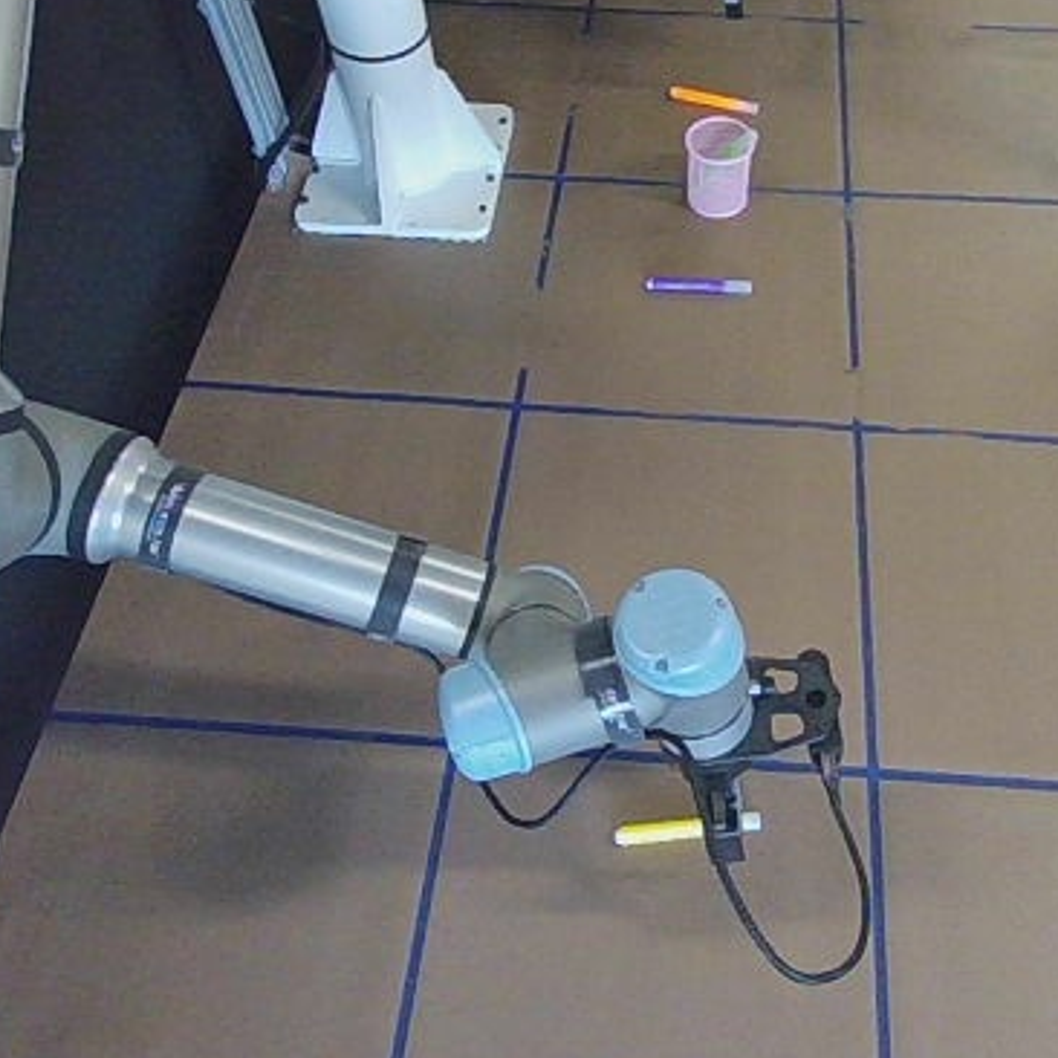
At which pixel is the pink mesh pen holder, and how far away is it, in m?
(718, 163), 1.396 m
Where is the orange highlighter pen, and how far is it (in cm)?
(738, 105), 157.1 cm
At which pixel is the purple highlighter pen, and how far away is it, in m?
(657, 281), 1.365 m
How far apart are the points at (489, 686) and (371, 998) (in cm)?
42.0
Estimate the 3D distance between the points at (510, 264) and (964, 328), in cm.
58.3
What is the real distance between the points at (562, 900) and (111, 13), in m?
1.07
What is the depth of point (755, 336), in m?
1.31
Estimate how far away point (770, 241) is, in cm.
140.6
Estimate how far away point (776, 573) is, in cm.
112.7
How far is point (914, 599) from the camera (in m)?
1.11
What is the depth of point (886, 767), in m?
1.01
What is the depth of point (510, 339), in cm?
131.2
